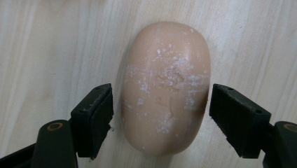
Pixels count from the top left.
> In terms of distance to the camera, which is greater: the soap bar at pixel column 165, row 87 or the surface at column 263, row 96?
The surface at column 263, row 96 is deeper.
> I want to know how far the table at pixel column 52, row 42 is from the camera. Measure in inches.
4.5 in from the camera.
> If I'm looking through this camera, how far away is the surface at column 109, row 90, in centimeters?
8.8 cm or so.
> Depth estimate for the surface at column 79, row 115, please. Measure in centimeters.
It's 6.4 cm away.
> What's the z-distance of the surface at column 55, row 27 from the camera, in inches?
The surface at column 55, row 27 sits about 4.5 in away.
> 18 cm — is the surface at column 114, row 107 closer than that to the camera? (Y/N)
Y
